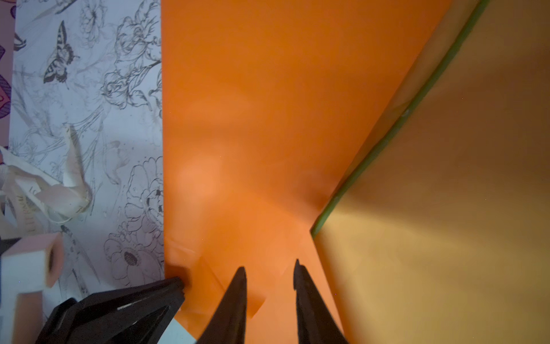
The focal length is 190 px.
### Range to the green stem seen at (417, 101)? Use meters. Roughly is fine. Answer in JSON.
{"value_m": 0.13}

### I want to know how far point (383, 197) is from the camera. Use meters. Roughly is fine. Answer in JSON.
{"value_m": 0.14}

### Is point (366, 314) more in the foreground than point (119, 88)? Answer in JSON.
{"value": true}

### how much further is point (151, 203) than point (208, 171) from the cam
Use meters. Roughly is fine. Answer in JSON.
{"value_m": 0.05}

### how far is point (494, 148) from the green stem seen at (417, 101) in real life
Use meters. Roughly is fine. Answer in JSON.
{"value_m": 0.05}

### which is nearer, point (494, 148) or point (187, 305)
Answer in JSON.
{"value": "point (494, 148)"}

